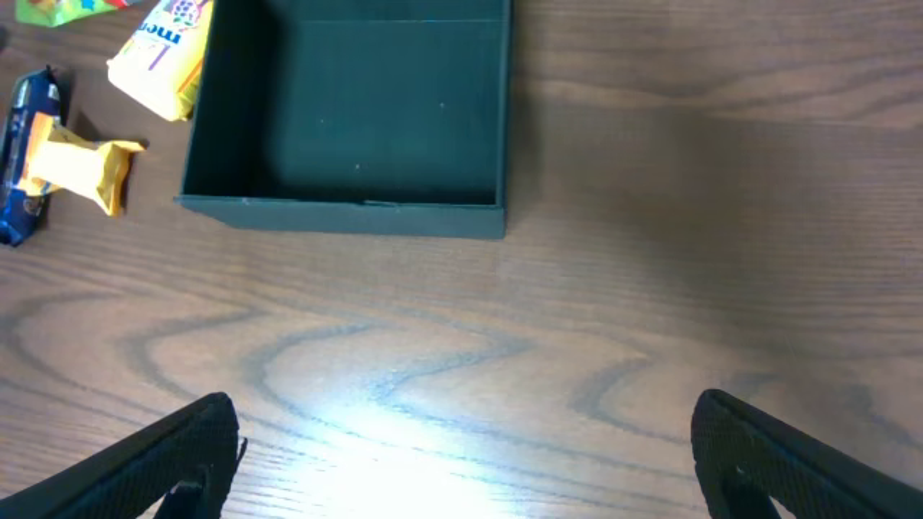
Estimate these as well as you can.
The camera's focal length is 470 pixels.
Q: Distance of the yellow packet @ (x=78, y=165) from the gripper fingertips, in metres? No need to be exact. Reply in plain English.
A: Distance from the claw tips to the yellow packet @ (x=78, y=165) is estimated at 0.39 metres.
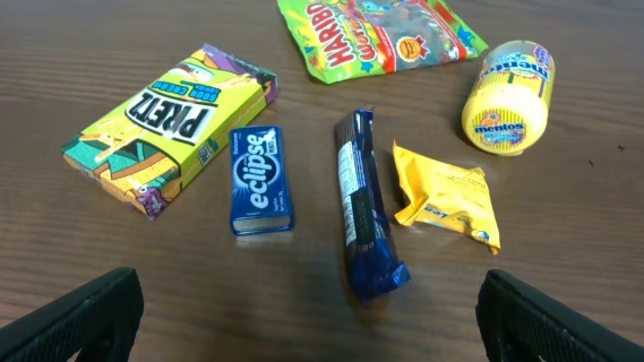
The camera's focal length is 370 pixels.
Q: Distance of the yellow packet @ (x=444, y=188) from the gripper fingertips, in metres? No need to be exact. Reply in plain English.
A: Distance from the claw tips to the yellow packet @ (x=444, y=188) is estimated at 0.15 metres.
